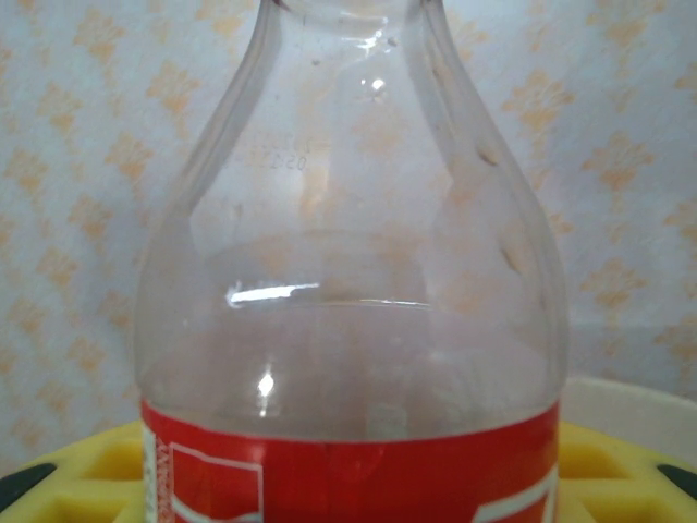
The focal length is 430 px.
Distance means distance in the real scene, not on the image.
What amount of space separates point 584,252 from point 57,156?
58.8 cm

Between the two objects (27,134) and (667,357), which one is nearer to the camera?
(667,357)

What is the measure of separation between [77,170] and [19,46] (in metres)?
0.139

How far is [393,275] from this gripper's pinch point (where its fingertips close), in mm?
153

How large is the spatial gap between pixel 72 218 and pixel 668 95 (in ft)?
2.091

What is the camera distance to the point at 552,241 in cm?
41.9

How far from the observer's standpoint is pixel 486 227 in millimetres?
273

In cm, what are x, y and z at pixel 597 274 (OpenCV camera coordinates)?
(24.4, 1.6, 42.2)

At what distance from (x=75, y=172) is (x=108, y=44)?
0.493 feet

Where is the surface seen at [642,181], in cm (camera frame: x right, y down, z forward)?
(26.8, -7.1, 39.1)

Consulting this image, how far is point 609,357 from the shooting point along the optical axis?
44.3 centimetres

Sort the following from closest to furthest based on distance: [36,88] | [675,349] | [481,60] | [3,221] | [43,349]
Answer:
1. [481,60]
2. [675,349]
3. [36,88]
4. [3,221]
5. [43,349]

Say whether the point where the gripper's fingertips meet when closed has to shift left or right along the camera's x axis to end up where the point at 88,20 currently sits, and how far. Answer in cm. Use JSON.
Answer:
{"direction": "left", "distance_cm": 27.5}

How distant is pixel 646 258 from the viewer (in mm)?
409

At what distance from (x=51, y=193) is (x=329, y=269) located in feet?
1.482

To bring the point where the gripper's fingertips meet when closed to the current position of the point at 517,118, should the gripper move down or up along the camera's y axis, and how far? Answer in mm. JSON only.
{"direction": "up", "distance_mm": 165}

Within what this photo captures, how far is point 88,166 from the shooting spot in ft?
1.597

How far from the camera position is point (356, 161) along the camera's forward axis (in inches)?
9.16

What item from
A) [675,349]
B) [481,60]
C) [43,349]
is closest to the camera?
[481,60]

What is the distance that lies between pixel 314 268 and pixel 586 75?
1.046 ft

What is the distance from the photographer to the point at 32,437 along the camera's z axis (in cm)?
62.7

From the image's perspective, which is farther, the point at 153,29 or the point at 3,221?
the point at 3,221

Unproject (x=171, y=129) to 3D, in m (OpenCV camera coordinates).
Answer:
(-0.196, -0.139, 0.457)

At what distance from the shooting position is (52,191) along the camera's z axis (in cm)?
50.5

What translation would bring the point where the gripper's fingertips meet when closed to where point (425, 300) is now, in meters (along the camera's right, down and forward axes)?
(0.042, -0.010, 0.158)

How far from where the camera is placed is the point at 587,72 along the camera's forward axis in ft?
1.224

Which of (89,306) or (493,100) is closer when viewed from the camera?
(493,100)
